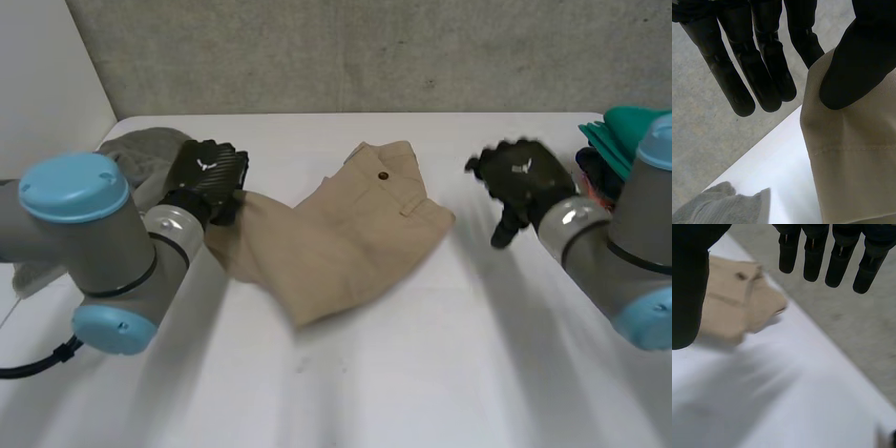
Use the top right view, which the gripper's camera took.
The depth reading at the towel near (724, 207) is 27.5cm.
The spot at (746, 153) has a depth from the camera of 59.2cm.
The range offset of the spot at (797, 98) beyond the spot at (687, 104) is 10.1cm.
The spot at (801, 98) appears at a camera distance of 64.7cm.
